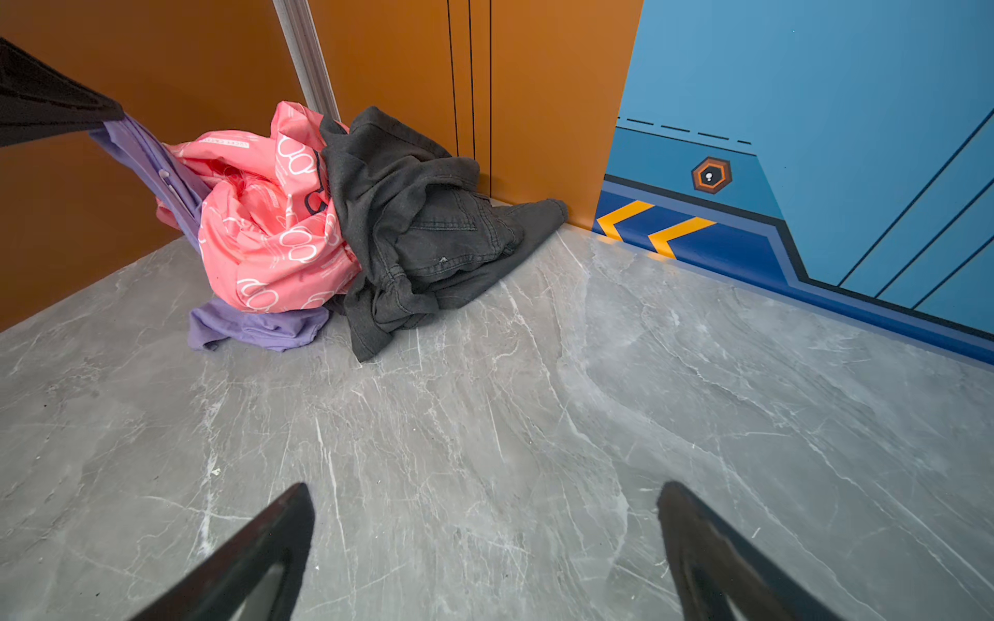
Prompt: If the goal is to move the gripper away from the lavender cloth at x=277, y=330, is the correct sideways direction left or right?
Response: right

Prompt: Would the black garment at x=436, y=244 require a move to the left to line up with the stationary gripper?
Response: no

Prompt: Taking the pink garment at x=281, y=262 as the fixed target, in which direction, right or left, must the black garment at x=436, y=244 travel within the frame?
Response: left

